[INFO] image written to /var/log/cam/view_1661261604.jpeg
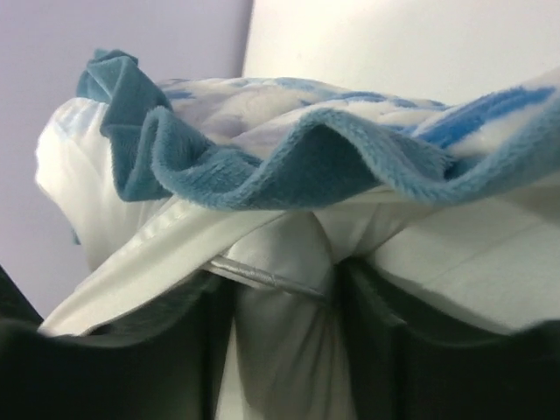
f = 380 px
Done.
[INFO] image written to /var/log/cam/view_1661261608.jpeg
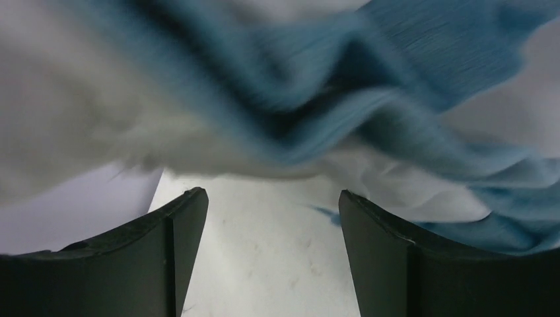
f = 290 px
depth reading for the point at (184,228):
11.5 centimeters.
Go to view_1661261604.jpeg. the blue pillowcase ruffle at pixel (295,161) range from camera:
8.3 centimeters.
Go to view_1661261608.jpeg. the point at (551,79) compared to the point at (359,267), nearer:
The point at (359,267).
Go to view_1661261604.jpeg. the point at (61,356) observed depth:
4.3 centimeters.
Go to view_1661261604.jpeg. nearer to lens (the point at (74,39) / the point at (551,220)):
The point at (551,220).
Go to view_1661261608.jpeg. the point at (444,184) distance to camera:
16.3 centimeters.
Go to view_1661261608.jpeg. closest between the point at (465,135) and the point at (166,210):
The point at (166,210).
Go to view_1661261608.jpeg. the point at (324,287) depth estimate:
23.6 centimeters.
